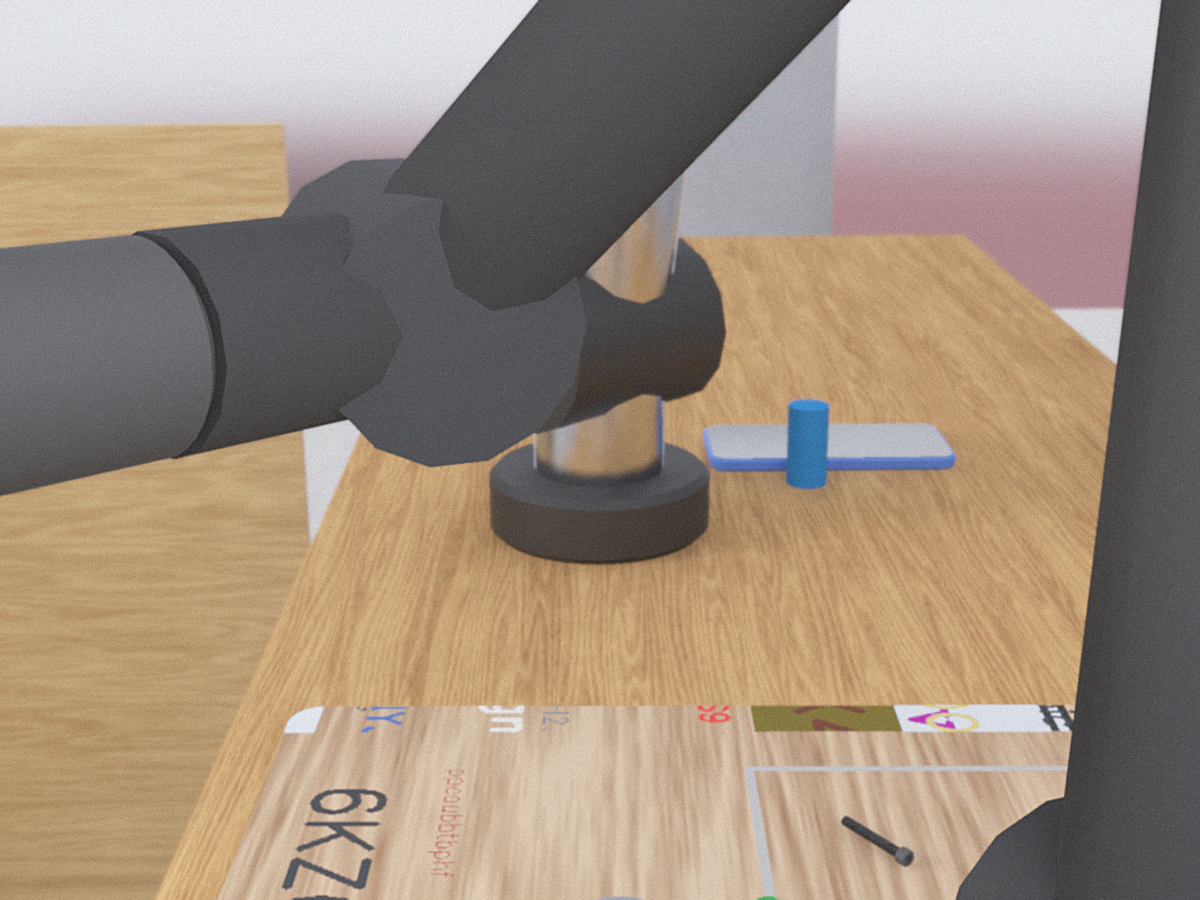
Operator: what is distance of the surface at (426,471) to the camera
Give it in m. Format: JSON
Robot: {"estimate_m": 0.991}
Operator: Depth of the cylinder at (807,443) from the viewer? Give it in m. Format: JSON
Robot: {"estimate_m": 0.948}
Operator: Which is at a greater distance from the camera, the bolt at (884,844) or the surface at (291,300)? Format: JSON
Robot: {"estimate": "bolt at (884,844)"}
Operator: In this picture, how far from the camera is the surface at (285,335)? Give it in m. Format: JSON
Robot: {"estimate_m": 0.319}
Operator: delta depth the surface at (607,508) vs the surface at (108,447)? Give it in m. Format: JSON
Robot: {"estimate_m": 0.537}
